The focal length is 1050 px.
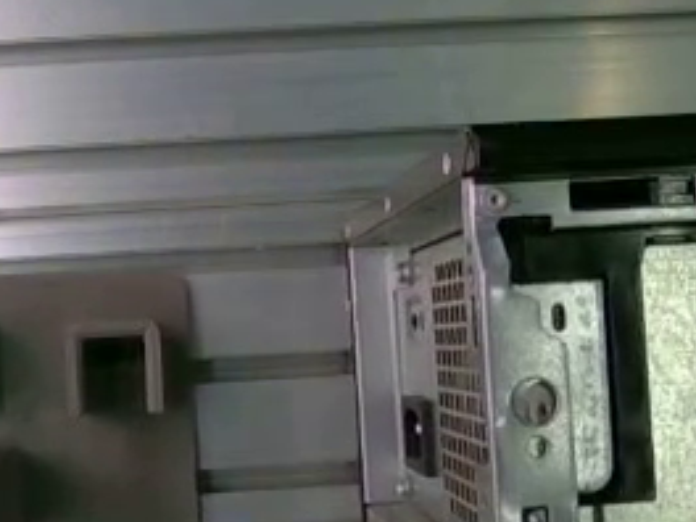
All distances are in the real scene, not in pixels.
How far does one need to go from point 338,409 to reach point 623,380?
0.173 m

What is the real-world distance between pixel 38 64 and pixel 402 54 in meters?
0.134

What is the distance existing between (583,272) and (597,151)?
25 mm

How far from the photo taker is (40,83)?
37.4 cm

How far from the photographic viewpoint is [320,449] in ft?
1.239

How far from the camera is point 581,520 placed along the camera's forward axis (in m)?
0.227

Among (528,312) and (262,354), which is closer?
(528,312)

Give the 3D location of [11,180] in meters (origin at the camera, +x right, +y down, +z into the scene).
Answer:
(-0.122, -0.030, 0.370)

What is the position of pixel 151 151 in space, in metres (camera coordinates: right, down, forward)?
(-0.072, -0.040, 0.379)

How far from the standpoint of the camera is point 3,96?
37.2cm

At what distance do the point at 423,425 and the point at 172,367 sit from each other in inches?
3.72

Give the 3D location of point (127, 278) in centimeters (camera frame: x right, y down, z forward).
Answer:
(-7.9, 0.6, 37.0)

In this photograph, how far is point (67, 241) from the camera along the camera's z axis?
0.371 meters

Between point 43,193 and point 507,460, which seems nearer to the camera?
point 507,460

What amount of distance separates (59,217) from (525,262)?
208 millimetres

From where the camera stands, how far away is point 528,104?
402 mm

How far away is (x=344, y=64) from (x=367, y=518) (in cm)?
16.6

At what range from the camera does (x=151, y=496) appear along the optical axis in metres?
0.363

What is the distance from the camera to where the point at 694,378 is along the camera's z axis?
23.3 centimetres

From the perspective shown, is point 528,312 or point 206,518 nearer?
point 528,312

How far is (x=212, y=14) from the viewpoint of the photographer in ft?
1.267
